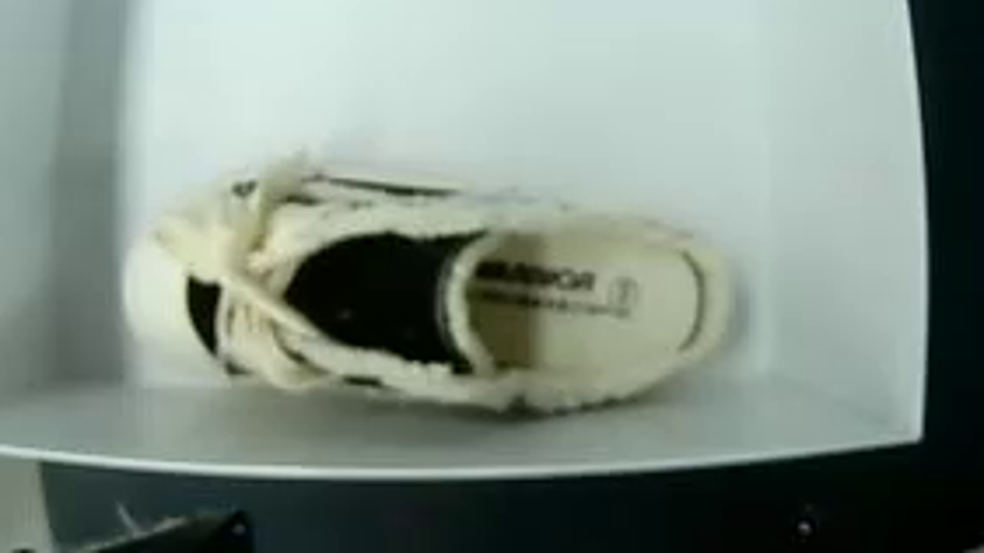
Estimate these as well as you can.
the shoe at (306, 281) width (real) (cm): 7.4
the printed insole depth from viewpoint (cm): 31.7
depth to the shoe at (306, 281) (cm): 28.2
